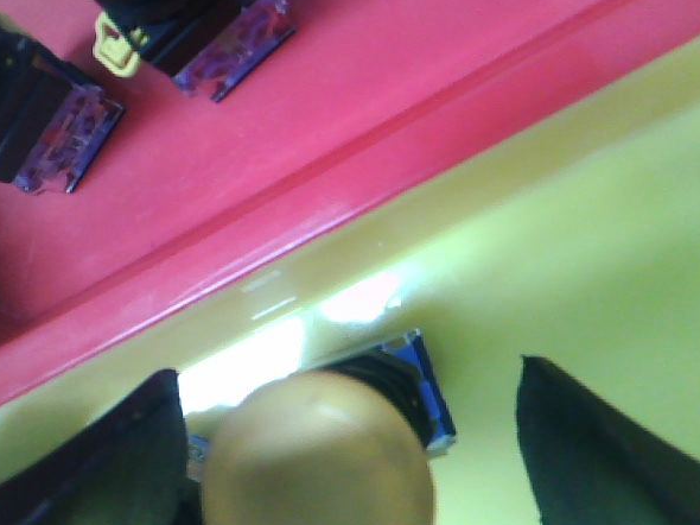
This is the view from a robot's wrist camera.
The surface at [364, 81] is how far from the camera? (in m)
0.169 m from the camera.
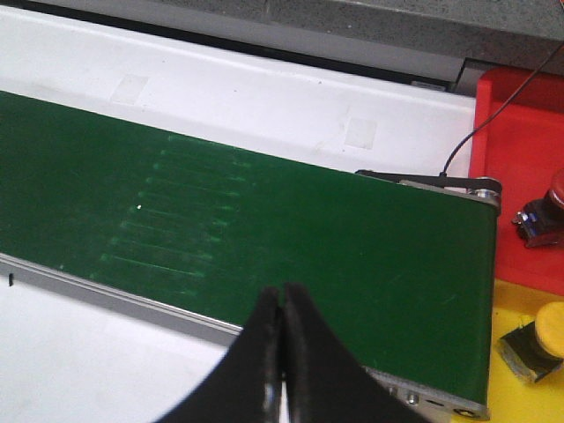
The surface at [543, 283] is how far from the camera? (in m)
0.339 m from the camera.
